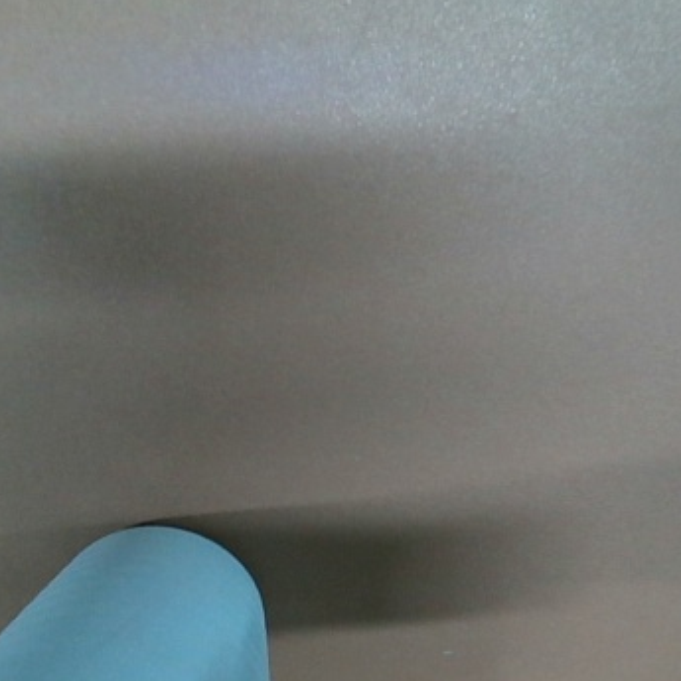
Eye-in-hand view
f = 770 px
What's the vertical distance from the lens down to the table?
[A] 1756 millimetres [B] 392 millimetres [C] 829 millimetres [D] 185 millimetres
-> D
